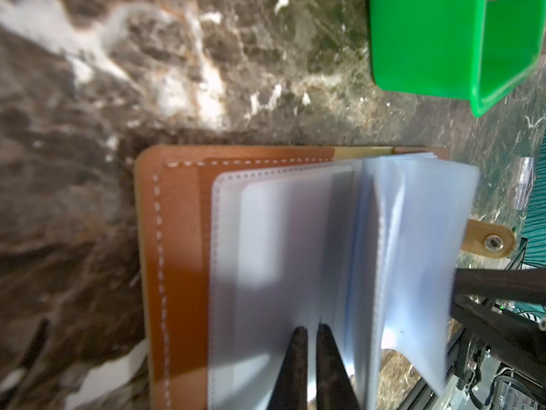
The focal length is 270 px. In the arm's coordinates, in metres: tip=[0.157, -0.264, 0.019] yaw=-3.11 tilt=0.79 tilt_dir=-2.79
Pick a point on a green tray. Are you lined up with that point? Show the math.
Green tray: pixel (429, 41)
Going straight down, the gripper lands at: (288, 326)
Offset right in the image ≈ 0.034 m
Offset up in the image ≈ 0.094 m
Image right, in the arm's axes = (cos(yaw), sin(yaw)) = (cos(-3.11), sin(-3.11)) = (-1.000, -0.032)
Image up, in the arm's axes = (-sin(yaw), cos(yaw)) = (0.032, -1.000)
Move = offset right × image right + offset up × image up = 0.034 × (-1.000, -0.032) + 0.094 × (0.032, -1.000) = (-0.031, -0.095) m
Goal = tip + move = (0.157, -0.264) + (-0.031, -0.095) = (0.126, -0.359) m
Distance to move = √((-0.031)² + (-0.095)²) = 0.100 m
Lined up (within 0.02 m)? 0.100 ≥ 0.02, so no
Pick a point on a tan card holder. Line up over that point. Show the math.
Tan card holder: pixel (176, 246)
Going straight down, the gripper lands at: (288, 326)
Offset right in the image ≈ -0.037 m
Offset up in the image ≈ 0.044 m
Image right, in the arm's axes = (cos(yaw), sin(yaw)) = (cos(-3.11), sin(-3.11)) = (-1.000, -0.032)
Image up, in the arm's axes = (-sin(yaw), cos(yaw)) = (0.032, -1.000)
Move = offset right × image right + offset up × image up = -0.037 × (-1.000, -0.032) + 0.044 × (0.032, -1.000) = (0.038, -0.043) m
Goal = tip + move = (0.157, -0.264) + (0.038, -0.043) = (0.195, -0.307) m
Distance to move = √(0.038² + (-0.043)²) = 0.057 m
Lined up before the move (within 0.02 m)? 0.057 ≥ 0.02, so no
